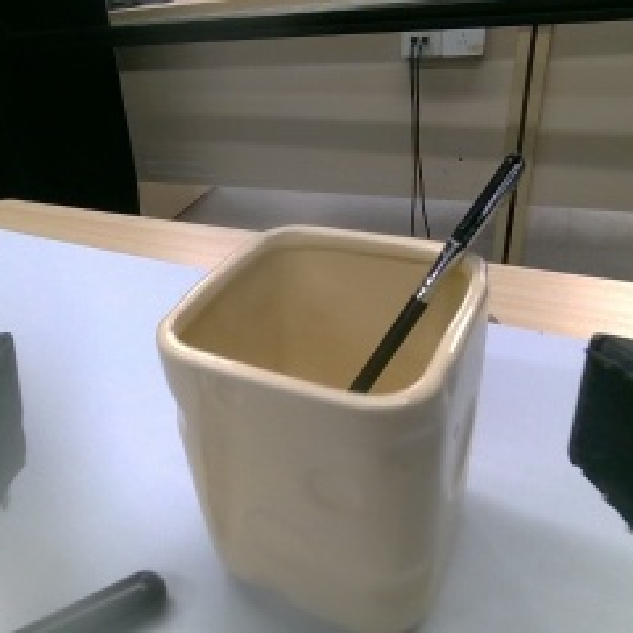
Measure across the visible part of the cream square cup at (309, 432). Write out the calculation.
Actual size ~ 12.8 cm
Edge pixels: (288, 600), (335, 231)
Apparent size = sqrt((335 - 288)**2 + (600 - 231)**2) = 372 px
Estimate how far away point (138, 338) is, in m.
0.354
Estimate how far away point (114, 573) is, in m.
0.222
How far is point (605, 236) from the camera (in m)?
1.335
